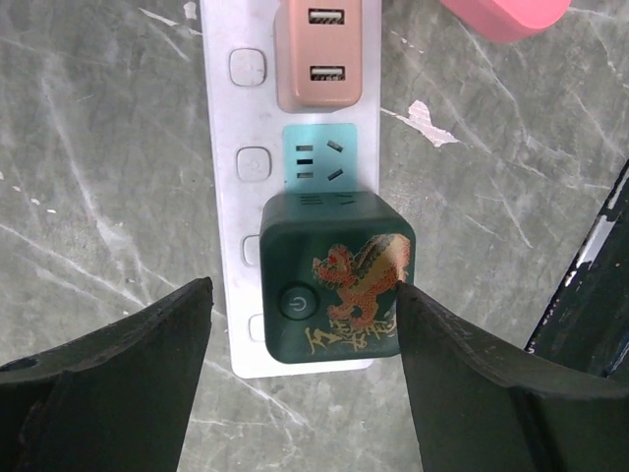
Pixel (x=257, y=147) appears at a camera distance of 0.19 meters.
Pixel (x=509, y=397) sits 0.06 meters from the camera.
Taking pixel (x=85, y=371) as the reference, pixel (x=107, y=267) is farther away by 0.16 meters.
